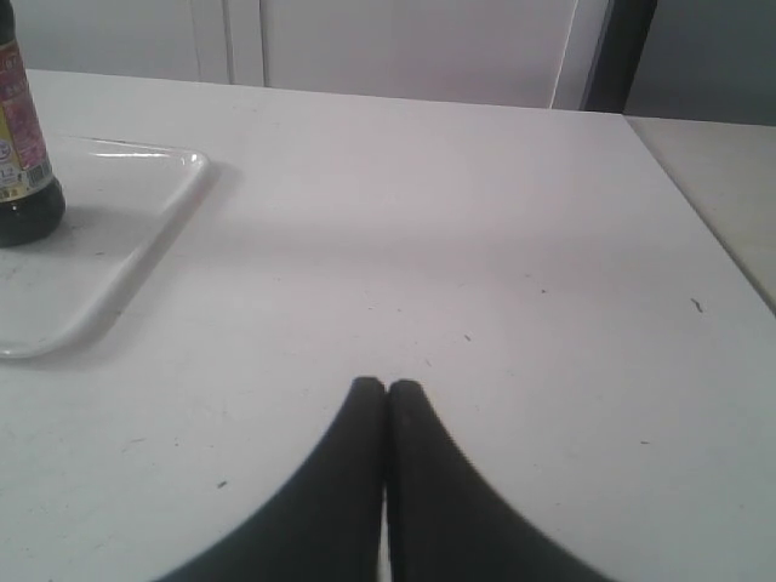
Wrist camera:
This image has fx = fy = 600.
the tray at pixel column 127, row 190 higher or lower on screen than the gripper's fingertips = higher
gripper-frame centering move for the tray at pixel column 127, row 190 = left 0.208 metres, down 0.042 metres
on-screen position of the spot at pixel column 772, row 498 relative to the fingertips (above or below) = below
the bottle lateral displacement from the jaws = left 0.236 metres
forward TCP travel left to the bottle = 0.300 metres
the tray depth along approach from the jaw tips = 0.387 metres
